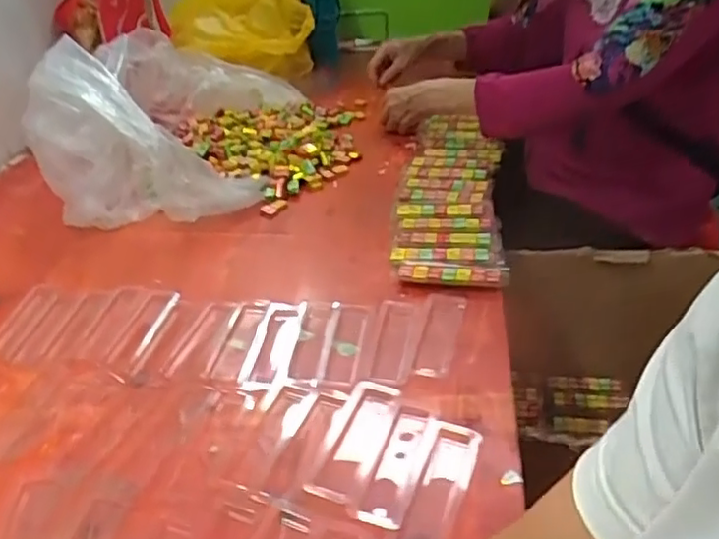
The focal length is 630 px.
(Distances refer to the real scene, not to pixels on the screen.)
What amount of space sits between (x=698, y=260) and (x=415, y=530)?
69.2 centimetres

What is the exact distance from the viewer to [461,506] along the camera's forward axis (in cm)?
52.2

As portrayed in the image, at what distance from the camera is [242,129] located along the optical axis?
3.881 feet

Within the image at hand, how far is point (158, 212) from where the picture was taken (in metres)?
0.91

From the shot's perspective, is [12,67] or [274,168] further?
[12,67]

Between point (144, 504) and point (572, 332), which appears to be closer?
point (144, 504)

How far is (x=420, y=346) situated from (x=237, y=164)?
534mm

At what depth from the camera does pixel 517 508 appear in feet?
1.70

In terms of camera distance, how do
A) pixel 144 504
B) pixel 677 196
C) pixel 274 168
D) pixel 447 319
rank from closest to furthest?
pixel 144 504, pixel 447 319, pixel 274 168, pixel 677 196

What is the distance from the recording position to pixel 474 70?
1.48 meters

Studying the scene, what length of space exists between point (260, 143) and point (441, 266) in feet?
1.63

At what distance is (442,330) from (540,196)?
1.871ft

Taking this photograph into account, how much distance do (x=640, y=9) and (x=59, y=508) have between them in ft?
3.25

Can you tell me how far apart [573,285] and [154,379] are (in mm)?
649

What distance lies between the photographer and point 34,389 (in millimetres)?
664

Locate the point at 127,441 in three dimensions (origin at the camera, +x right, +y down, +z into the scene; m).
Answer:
(-0.225, 0.166, 0.592)

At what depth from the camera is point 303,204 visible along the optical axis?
37.84 inches

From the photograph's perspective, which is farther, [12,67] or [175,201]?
[12,67]

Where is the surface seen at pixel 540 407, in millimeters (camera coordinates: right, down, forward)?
(298, 229, 1062)

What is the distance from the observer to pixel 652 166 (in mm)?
1175

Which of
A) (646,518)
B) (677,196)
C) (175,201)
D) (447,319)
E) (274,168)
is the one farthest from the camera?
(677,196)

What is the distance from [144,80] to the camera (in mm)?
1196

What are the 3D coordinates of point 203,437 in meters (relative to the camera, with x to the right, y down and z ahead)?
(-0.151, 0.161, 0.593)
